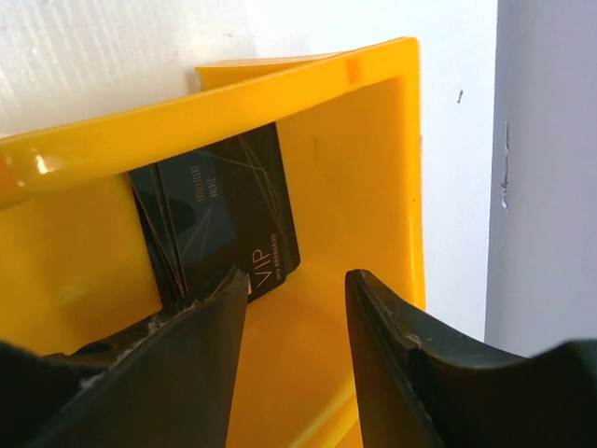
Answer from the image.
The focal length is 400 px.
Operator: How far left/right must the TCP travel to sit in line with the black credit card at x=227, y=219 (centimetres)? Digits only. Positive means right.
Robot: -3.0
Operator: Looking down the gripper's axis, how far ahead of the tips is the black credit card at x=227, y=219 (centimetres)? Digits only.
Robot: 3.2
